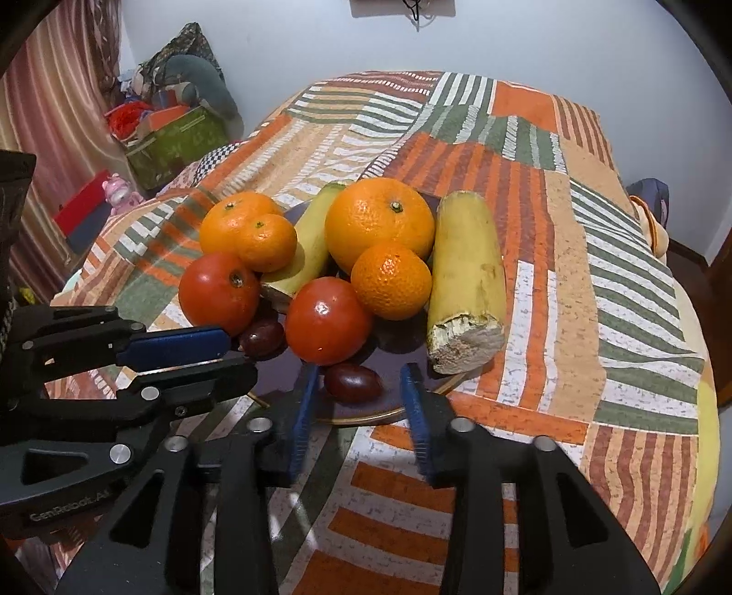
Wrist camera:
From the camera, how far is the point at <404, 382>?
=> 10.7 cm
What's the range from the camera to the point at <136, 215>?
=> 28.6 cm
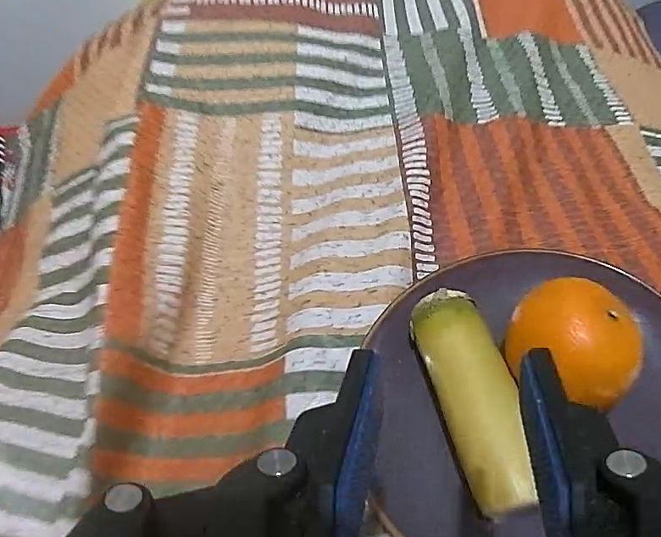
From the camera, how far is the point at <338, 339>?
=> 26.6 cm
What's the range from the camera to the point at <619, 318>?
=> 20.3 cm
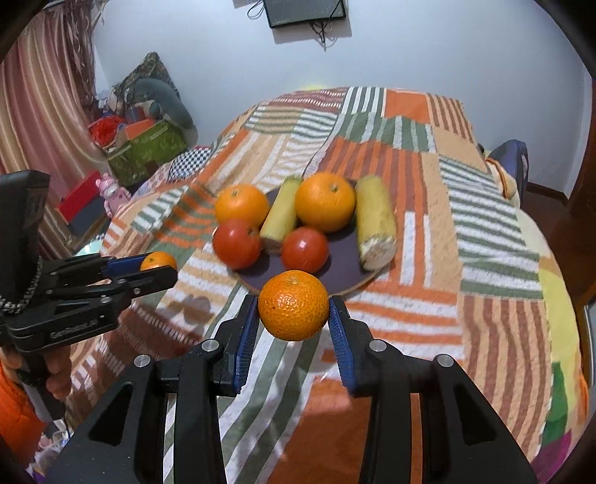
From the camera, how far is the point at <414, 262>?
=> 20.1 cm
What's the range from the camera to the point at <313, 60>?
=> 91.9 cm
